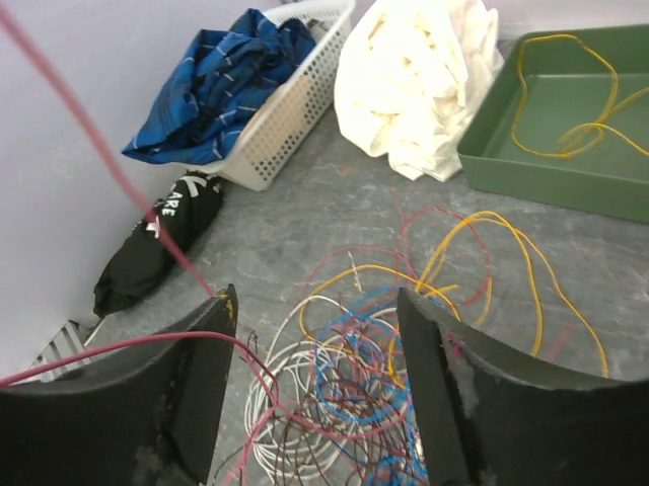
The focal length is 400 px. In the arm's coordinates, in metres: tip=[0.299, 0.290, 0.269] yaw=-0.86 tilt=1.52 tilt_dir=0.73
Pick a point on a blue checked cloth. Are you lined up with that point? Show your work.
Blue checked cloth: at (228, 73)
Going straight down, the gripper lands at: (458, 430)
Gap right in the picture ≈ -0.165 m
Gap up in the picture ≈ 0.408 m
Picture right, in the arm's axes = (cos(yaw), sin(yaw)) = (cos(-0.86), sin(-0.86)) = (0.652, -0.758)
Picture up, in the arm's axes = (-sin(yaw), cos(yaw)) = (0.758, 0.652)
Move = gap right × picture right + gap up × picture up = -0.165 × (0.652, -0.758) + 0.408 × (0.758, 0.652) = (0.202, 0.391) m
Goal = tip + move = (0.299, 0.290) + (0.202, 0.391) = (0.501, 0.681) m
Distance to move = √(0.202² + 0.391²) = 0.440 m
Lined up (within 0.02 m)? 0.440 ≥ 0.02, so no
